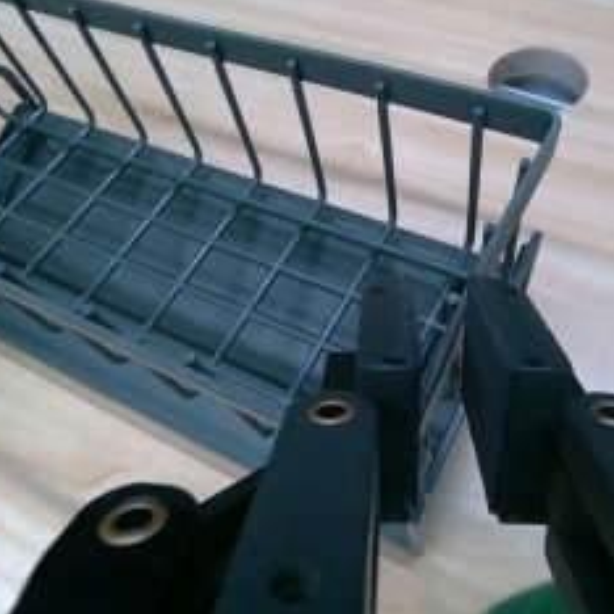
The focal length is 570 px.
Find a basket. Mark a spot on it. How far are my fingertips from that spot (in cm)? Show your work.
Where the fingertips would meet: pixel (437, 347), depth ~ 11.2 cm
Basket: pixel (74, 198), depth ~ 23.8 cm
Forward = object depth - fingertip depth = 23.8 - 11.2 = 12.6 cm
Right of the fingertips ~ -14.2 cm
Down from the fingertips ~ -5.4 cm
Straight-line distance = sqrt(forward**2 + right**2 + down**2) = sqrt(12.6**2 + (-14.2)**2 + (-5.4)**2) = 19.7 cm
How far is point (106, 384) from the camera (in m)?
0.218
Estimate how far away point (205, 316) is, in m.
0.206
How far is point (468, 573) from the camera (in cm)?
17.7
